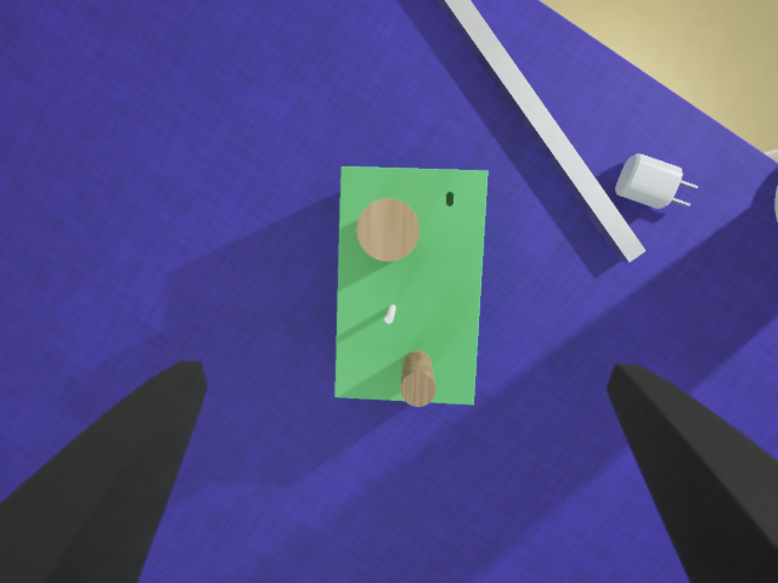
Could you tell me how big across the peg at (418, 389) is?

1.8 cm.

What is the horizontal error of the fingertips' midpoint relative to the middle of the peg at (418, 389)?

4.0 cm.

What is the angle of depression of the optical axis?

83°.

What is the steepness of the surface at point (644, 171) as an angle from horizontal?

1°.

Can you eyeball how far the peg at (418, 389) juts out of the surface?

4.7 cm.

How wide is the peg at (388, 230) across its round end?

3.1 cm.

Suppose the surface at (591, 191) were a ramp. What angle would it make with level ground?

0°.

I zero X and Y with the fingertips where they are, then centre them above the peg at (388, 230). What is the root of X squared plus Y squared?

4.1 cm.

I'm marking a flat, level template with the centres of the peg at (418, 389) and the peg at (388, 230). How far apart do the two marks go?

8.1 cm.

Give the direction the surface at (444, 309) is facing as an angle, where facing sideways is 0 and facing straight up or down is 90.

90°.

